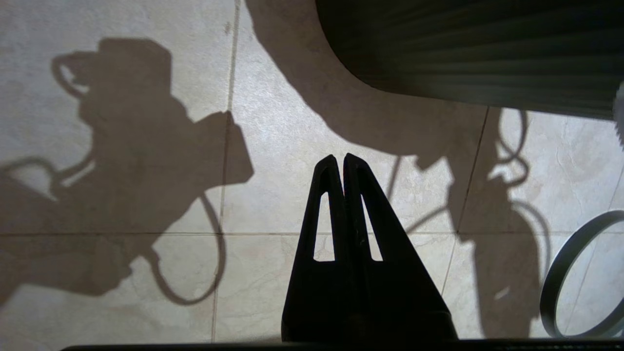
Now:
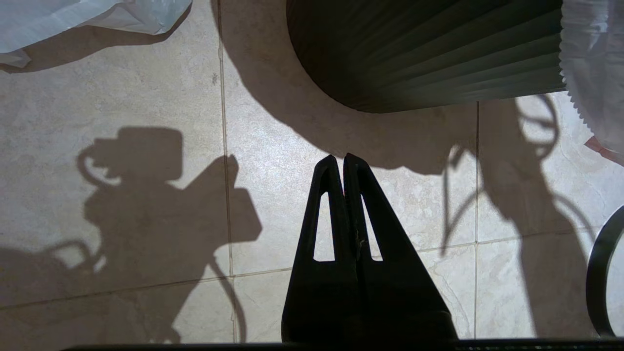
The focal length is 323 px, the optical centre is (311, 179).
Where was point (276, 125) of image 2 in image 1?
[285, 89]
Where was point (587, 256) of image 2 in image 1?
[552, 257]
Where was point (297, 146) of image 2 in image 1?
[304, 115]
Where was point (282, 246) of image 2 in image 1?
[273, 211]
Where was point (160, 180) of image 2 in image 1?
[158, 129]
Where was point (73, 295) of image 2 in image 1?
[59, 232]
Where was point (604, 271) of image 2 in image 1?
[564, 273]
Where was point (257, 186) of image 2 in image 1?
[256, 149]
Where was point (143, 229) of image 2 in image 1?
[135, 177]
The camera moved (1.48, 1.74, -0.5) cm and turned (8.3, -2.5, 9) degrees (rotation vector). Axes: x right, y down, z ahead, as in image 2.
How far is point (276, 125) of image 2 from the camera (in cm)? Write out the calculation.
In image 1: (285, 89)
Lens distortion: small
Corrected for the turn = (285, 89) rotated by (-8.3, 2.5, -9) degrees = (290, 142)
Disparity in y = 142 − 125 = 17 px
Pixels from centre = 142 − 179 = -37 px
Depth = (focal length × move down − pixels from centre × move ahead) ÷ disparity = (323 × 1.74 − (-37) × (-0.5)) ÷ 17 = (562.02 − 18.5) ÷ 17 = 543.52 ÷ 17 = 32.0 cm
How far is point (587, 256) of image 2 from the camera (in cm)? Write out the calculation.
In image 1: (552, 257)
Lens distortion: small
Corrected for the turn = (552, 257) rotated by (-8.3, 2.5, -9) degrees = (599, 269)
Disparity in y = 269 − 256 = 13 px
Pixels from centre = 269 − 179 = 90 px
Depth = (focal length × move down − pixels from centre × move ahead) ÷ disparity = (323 × 1.74 − 90 × (-0.5)) ÷ 13 = (562.02 − (-45)) ÷ 13 = 607.02 ÷ 13 = 46.7 cm
